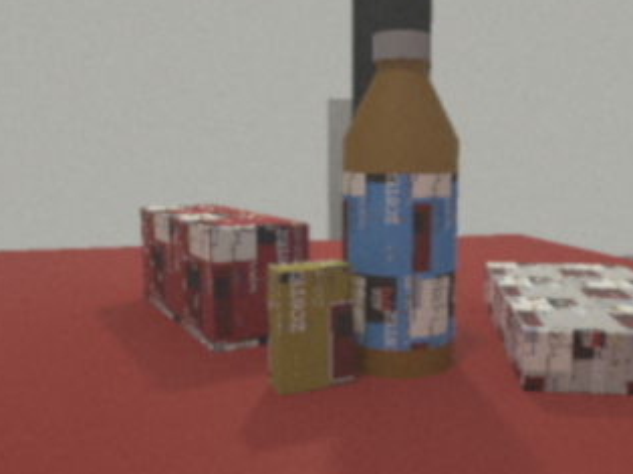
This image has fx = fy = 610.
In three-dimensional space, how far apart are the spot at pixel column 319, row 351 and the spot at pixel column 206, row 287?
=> 9.4 centimeters.
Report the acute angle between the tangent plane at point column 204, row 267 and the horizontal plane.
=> 90°.
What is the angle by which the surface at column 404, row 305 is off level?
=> 90°.
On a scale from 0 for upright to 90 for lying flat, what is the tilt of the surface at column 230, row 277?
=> 0°.
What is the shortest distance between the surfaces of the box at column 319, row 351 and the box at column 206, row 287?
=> 5.9 centimeters.
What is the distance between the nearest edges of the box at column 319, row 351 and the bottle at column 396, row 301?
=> 0.8 centimeters.
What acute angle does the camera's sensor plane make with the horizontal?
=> 83°.
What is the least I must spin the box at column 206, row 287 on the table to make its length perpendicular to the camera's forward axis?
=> 62°.
